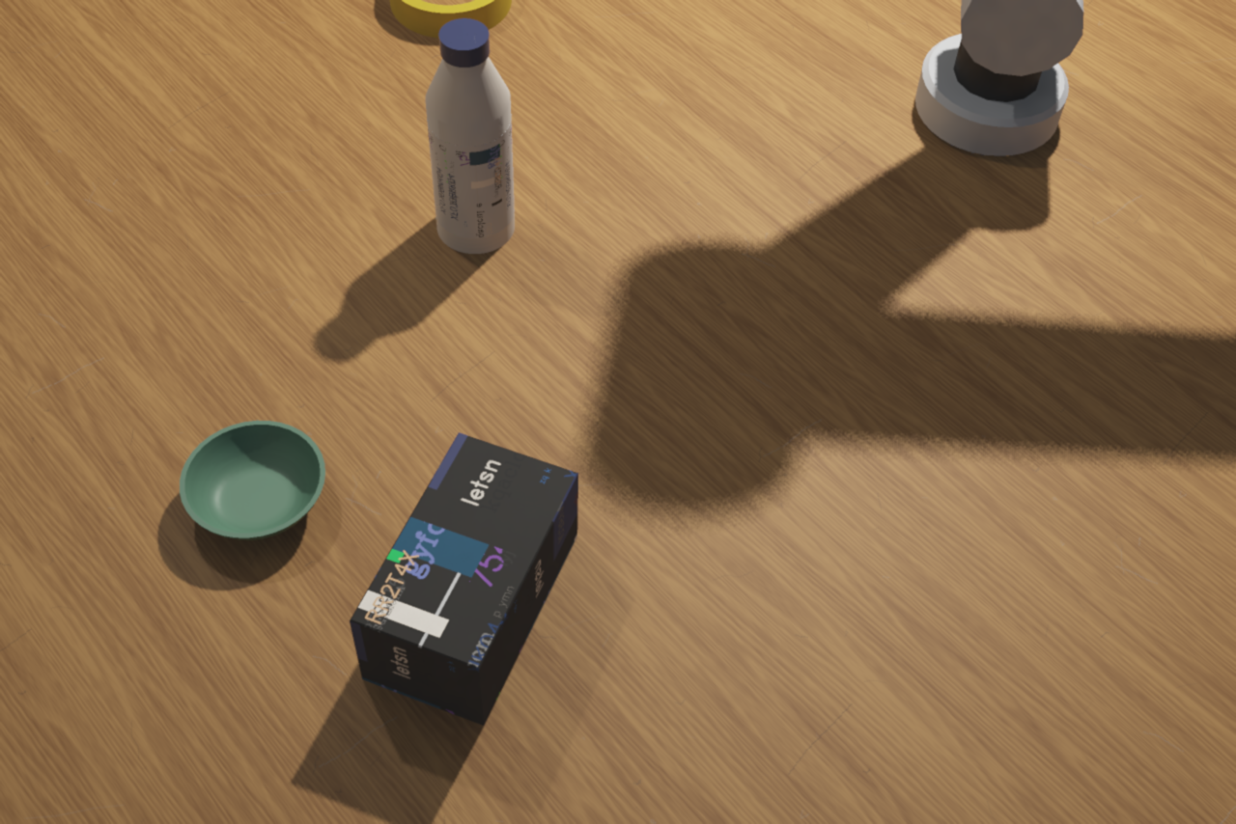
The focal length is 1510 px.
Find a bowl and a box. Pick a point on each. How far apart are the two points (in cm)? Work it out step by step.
Bowl: pixel (252, 480), depth: about 89.5 cm
Box: pixel (467, 578), depth: about 78.8 cm
Offset across the image: about 14.6 cm
Depth offset = 89.5 - 78.8 = 10.7 cm
Total distance = sqrt(offset across the image^2 + depth offset^2) = sqrt(14.6^2 + 10.7^2) = 18.1 cm
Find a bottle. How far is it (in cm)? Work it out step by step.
Location: (470, 142)
Edge pixels: (429, 137), (511, 134)
Apparent span = sqrt((511 - 429)^2 + (137 - 134)^2) = 82 px
Real span: about 5.1 cm
Depth = focal length * real span / apparent span = 1510 * 5.1 / 82 = 93.9 cm
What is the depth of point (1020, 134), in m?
1.073
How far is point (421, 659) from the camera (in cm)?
77.3
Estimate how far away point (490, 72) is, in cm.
92.3
